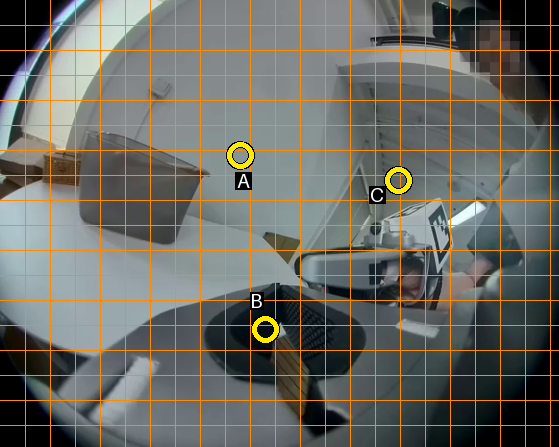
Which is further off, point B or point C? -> point C
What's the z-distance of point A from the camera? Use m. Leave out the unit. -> 0.762
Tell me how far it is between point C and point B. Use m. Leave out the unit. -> 3.460
